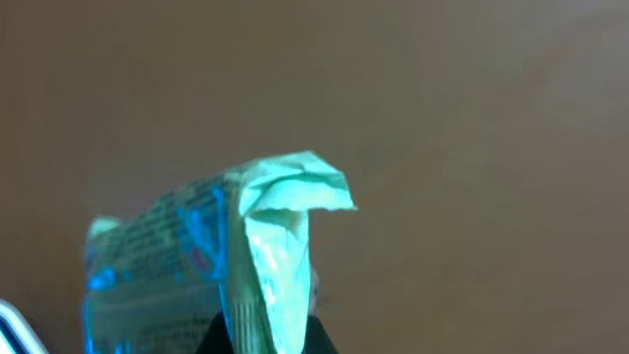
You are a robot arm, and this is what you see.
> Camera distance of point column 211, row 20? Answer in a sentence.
The range from the camera to point column 211, row 20 is 23.1 cm.
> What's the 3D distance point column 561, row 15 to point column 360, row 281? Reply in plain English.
Straight-line distance, point column 561, row 15 to point column 360, row 281: 16.9 cm.
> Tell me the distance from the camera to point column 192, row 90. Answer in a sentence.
Along the camera's viewing axis, point column 192, row 90 is 23.9 cm out.
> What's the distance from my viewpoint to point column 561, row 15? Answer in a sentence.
Looking through the camera, point column 561, row 15 is about 20.1 cm away.
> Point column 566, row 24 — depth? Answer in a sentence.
The distance between the lens and point column 566, row 24 is 20.2 cm.
